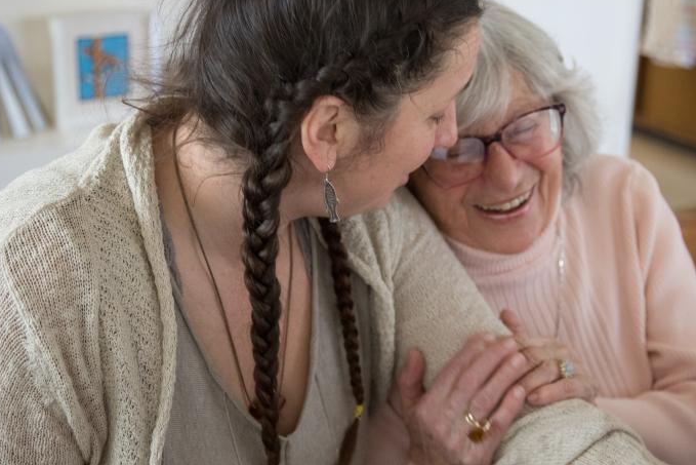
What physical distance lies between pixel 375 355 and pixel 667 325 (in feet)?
1.56

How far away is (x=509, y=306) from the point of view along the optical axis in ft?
4.98

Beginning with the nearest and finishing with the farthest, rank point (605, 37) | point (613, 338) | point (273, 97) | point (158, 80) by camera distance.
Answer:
1. point (273, 97)
2. point (158, 80)
3. point (613, 338)
4. point (605, 37)

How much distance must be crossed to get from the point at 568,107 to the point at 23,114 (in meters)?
1.80

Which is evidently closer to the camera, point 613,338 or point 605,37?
point 613,338

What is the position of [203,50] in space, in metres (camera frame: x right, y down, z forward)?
(-0.16, -0.20, 1.11)

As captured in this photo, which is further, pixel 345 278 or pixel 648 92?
pixel 648 92

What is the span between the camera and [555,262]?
1.53m

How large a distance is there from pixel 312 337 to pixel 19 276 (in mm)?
404

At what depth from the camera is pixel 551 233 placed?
1533 millimetres

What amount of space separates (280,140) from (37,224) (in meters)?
0.26

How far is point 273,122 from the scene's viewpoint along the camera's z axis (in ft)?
3.45

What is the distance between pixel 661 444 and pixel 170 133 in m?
0.81

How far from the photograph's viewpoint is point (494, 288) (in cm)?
151

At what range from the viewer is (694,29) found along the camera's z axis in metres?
5.04

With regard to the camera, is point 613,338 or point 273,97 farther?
point 613,338

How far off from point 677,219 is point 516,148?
45 centimetres

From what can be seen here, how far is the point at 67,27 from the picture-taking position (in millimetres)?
2782

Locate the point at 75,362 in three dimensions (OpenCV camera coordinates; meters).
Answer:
(-0.28, 0.13, 1.04)

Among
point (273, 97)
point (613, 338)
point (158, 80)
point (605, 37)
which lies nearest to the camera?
point (273, 97)

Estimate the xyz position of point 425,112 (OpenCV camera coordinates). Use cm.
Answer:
(9, -13, 112)

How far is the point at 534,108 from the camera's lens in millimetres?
1434

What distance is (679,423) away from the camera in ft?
4.68
